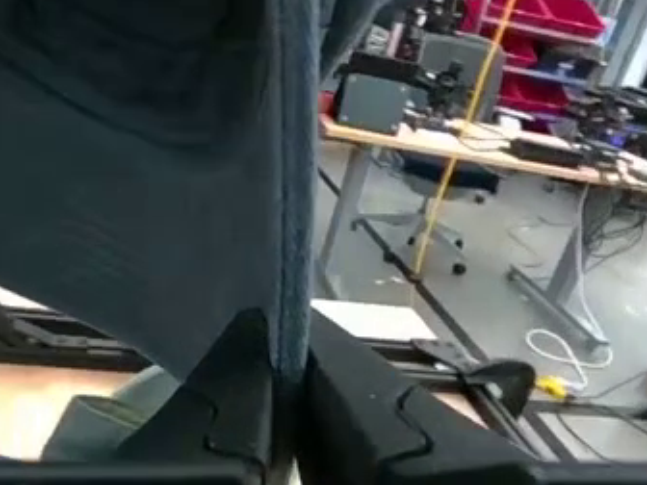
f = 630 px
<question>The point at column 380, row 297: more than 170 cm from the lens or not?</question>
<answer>yes</answer>
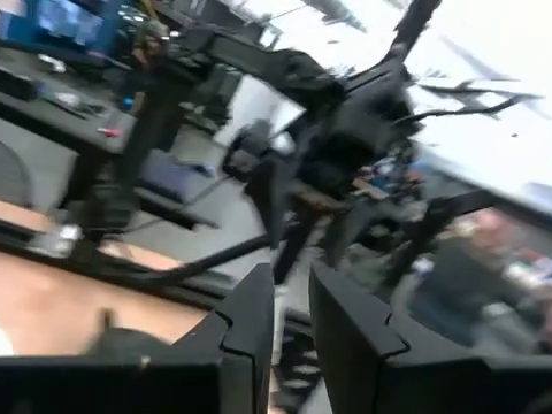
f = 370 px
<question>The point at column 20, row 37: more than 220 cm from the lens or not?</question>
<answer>no</answer>
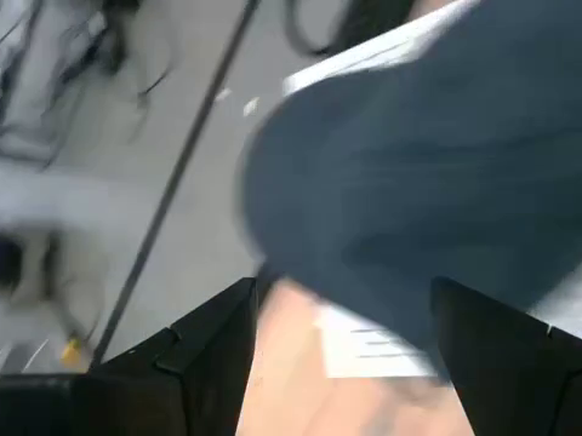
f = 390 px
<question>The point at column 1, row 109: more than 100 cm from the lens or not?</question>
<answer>yes</answer>
